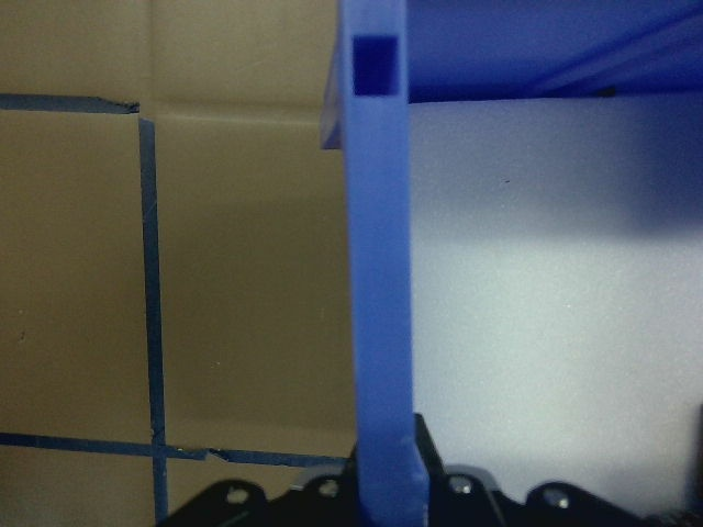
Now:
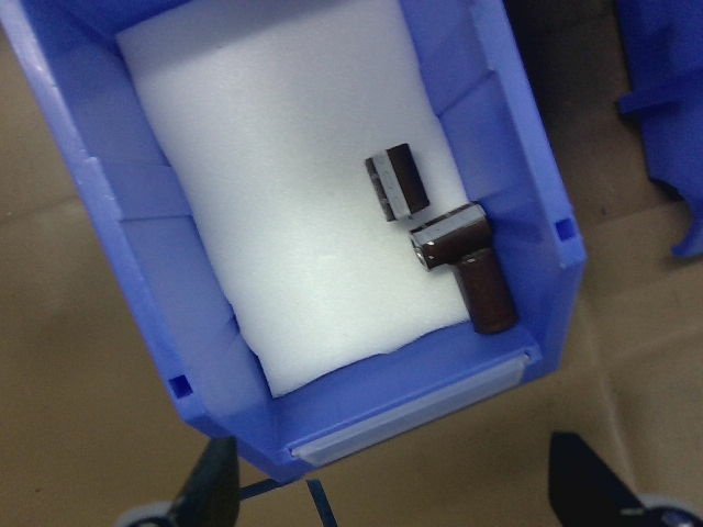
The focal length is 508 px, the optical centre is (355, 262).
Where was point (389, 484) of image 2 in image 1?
[227, 164]
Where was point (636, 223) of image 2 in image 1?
out of view
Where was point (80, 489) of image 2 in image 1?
out of view
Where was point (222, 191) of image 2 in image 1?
out of view
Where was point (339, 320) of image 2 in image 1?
out of view
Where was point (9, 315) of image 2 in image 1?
out of view
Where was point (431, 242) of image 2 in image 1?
out of view
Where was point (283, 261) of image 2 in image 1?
out of view
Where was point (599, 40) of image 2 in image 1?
out of view
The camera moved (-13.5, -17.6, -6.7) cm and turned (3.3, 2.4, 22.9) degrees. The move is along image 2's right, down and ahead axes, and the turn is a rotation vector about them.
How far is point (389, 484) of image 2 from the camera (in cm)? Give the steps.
Match in image 1: (227, 164)
Lens distortion: small
Without the rotation = (227, 164) rotated by (-3.3, -2.4, -22.9) degrees = (183, 254)
Shift in y = 254 - 484 = -230 px
Pixels from centre = 254 - 262 = -8 px
Depth = (focal length * move down - pixels from centre * move ahead) / shift = (508 * (-17.6) - (-8) * (-6.7)) / (-230) = (-8940.8 - 53.6) / (-230) = -8994.4 / (-230) = 39.1 cm
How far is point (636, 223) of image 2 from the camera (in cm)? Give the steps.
Match in image 1: out of view, so can't triangulate
Estimated depth: about 37.5 cm
